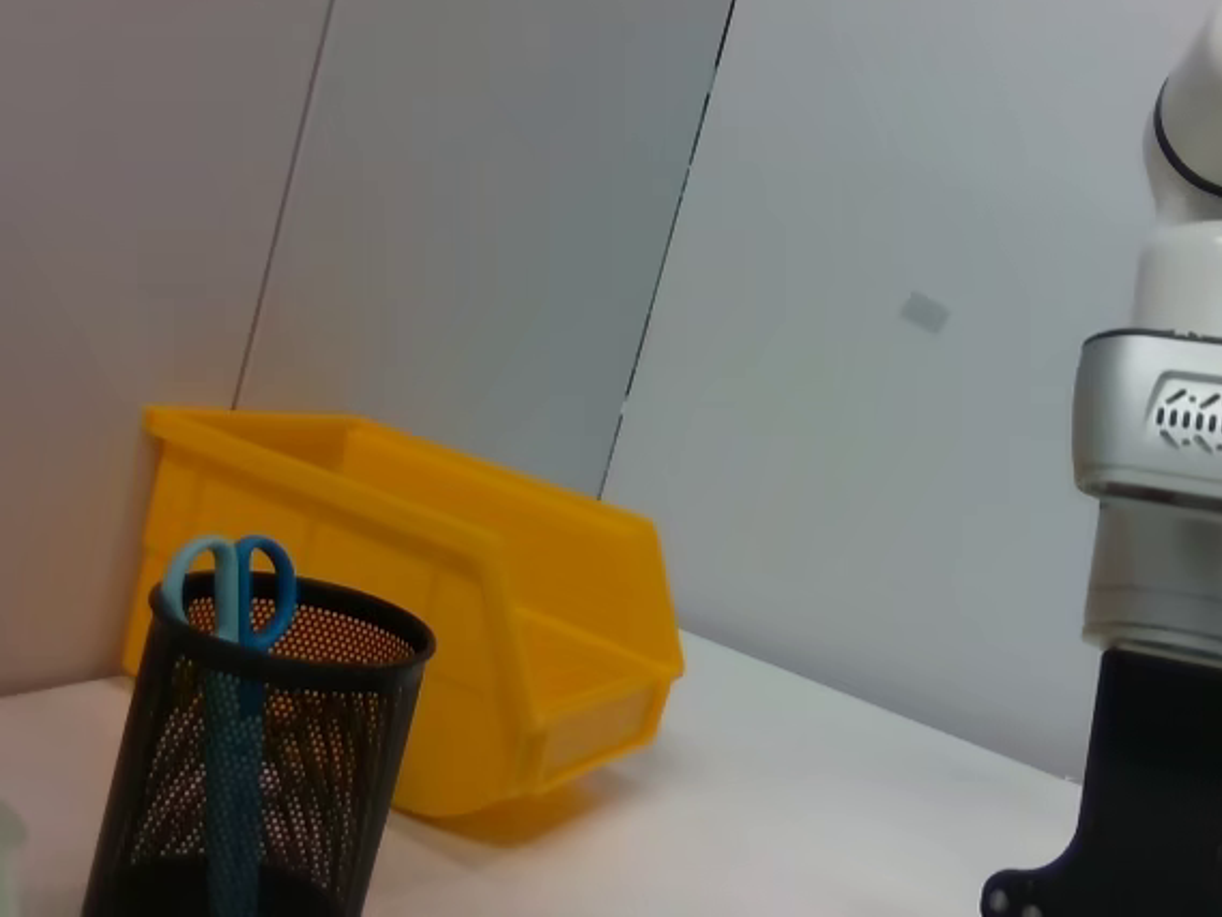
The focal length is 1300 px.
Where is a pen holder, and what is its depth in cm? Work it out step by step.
Position in the image: (260, 757)
Opposite edges: (125, 732), (392, 790)
Apparent size = sqrt((392 - 125)**2 + (790 - 732)**2) = 273 px
Physical size ~ 7.7 cm
Distance from the camera = focal length * physical size / apparent size = 1300 * 7.7 / 273 = 36.7 cm
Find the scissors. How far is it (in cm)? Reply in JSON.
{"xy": [230, 711], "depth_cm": 35.1}
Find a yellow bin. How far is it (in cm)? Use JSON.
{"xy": [537, 583], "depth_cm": 63.0}
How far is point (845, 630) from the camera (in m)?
0.917
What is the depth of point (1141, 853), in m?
0.443
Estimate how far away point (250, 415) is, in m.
0.609
